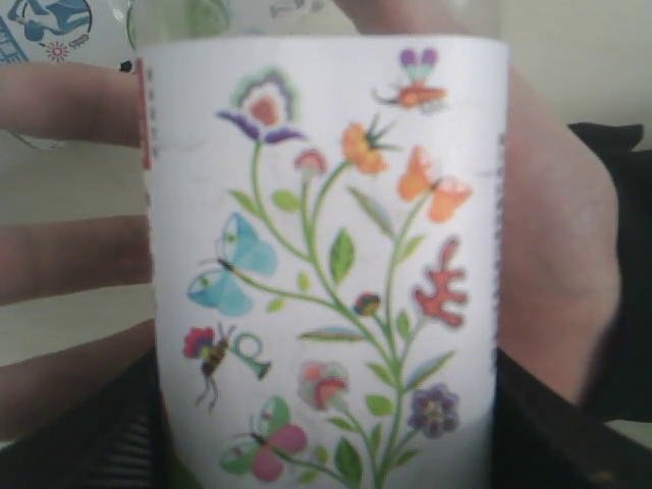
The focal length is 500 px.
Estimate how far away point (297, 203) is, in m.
0.068
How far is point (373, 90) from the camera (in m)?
0.066
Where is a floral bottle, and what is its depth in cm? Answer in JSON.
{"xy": [326, 255], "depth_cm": 6.9}
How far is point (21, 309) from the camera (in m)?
0.229
